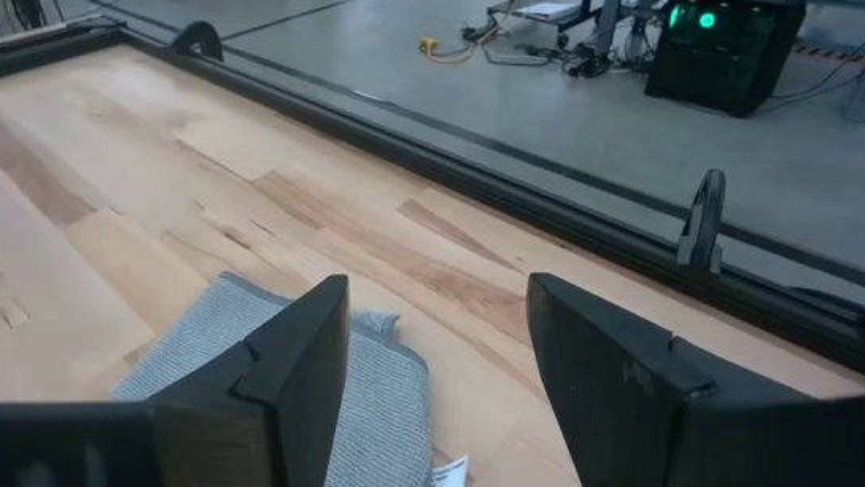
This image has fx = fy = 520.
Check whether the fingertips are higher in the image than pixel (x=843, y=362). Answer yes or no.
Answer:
yes
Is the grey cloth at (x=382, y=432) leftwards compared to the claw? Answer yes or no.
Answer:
yes
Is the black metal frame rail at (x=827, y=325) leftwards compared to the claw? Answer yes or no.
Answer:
no
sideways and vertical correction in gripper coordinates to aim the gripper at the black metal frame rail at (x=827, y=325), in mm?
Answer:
221 mm right, then 100 mm down
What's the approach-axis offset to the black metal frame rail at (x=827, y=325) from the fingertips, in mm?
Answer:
136 mm
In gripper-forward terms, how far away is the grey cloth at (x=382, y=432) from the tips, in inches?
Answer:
3.4 in
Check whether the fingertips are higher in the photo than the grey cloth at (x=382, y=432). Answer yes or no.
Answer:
yes
